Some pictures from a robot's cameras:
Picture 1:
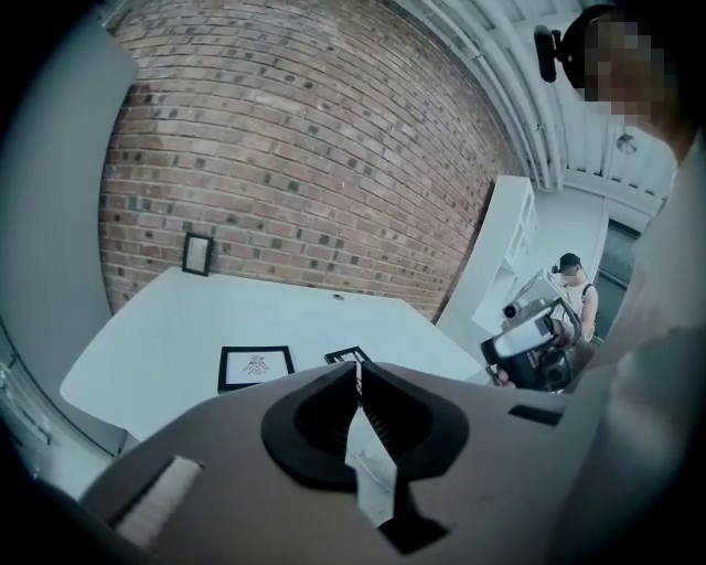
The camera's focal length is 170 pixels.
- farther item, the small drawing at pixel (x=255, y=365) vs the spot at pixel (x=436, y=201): spot at pixel (x=436, y=201)
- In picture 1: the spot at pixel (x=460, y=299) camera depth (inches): 47.0
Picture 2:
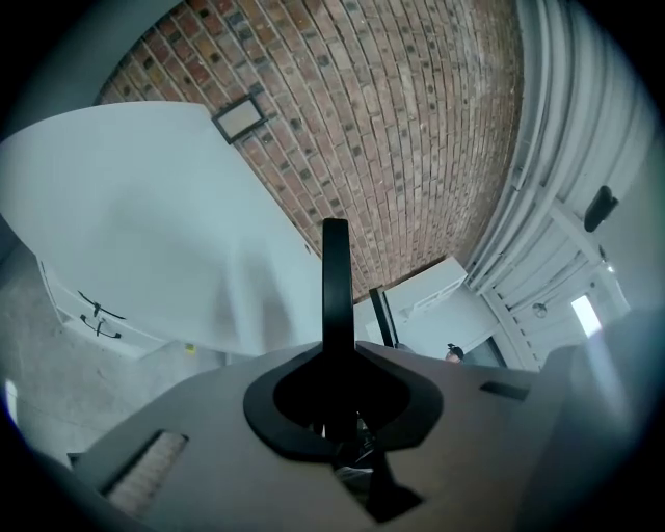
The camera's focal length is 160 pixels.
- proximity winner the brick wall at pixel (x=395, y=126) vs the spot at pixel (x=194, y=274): spot at pixel (x=194, y=274)
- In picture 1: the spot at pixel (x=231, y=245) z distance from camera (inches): 22.0
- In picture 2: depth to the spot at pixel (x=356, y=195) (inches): 29.2
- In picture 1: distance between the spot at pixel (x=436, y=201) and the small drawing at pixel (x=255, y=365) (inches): 44.4
